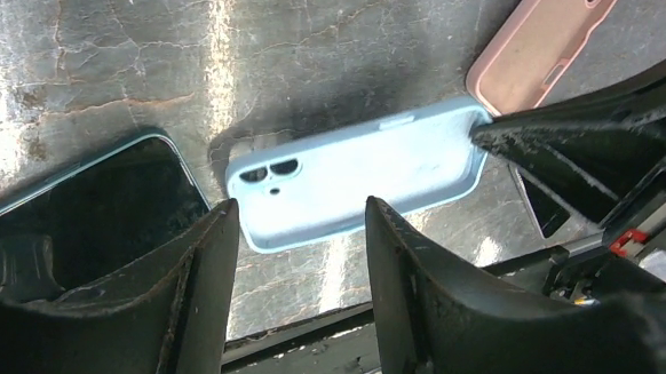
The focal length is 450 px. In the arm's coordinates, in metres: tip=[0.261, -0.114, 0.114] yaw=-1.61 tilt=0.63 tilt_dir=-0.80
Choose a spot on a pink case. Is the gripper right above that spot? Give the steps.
Pink case: at (540, 40)
Going straight down, the gripper lands at: (211, 109)
Gap right in the picture ≈ 0.247 m
Gap up in the picture ≈ 0.014 m
Picture right, in the arm's axes = (cos(yaw), sin(yaw)) = (cos(-1.61), sin(-1.61)) = (-0.039, -0.999)
Picture up, in the arm's axes = (-sin(yaw), cos(yaw)) = (0.999, -0.039)
Move = gap right × picture right + gap up × picture up = 0.247 × (-0.039, -0.999) + 0.014 × (0.999, -0.039) = (0.004, -0.247) m
Goal = tip + move = (0.261, -0.114) + (0.004, -0.247) = (0.265, -0.361) m
Length of the move = √(0.004² + (-0.247)²) = 0.247 m
Lined up (within 0.02 m)? 0.247 ≥ 0.02, so no
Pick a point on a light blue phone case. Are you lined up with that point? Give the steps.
Light blue phone case: at (301, 191)
Going straight down, the gripper lands at: (211, 109)
Gap right in the picture ≈ 0.044 m
Gap up in the picture ≈ -0.054 m
Picture right, in the arm's axes = (cos(yaw), sin(yaw)) = (cos(-1.61), sin(-1.61)) = (-0.039, -0.999)
Picture up, in the arm's axes = (-sin(yaw), cos(yaw)) = (0.999, -0.039)
Move = gap right × picture right + gap up × picture up = 0.044 × (-0.039, -0.999) + (-0.054) × (0.999, -0.039) = (-0.056, -0.042) m
Goal = tip + move = (0.261, -0.114) + (-0.056, -0.042) = (0.205, -0.156) m
Length of the move = √((-0.056)² + (-0.042)²) = 0.070 m
Lined up (within 0.02 m)? 0.070 ≥ 0.02, so no
